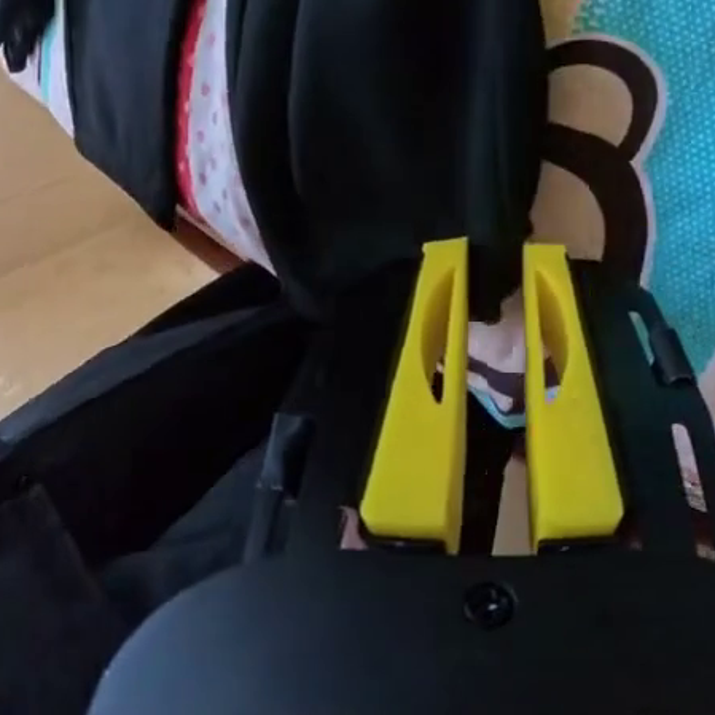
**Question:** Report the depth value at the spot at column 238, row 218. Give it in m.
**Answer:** The depth is 0.232 meters.

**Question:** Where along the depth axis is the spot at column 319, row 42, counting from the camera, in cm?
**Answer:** Close to 13.9 centimeters.

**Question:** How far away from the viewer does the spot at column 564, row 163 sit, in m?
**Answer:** Around 0.127 meters.

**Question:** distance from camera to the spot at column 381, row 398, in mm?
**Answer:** About 82 millimeters from the camera.

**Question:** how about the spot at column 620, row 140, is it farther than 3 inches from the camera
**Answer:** Yep.

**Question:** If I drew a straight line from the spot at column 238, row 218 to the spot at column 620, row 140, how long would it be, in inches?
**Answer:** I'd say 7.5 inches.

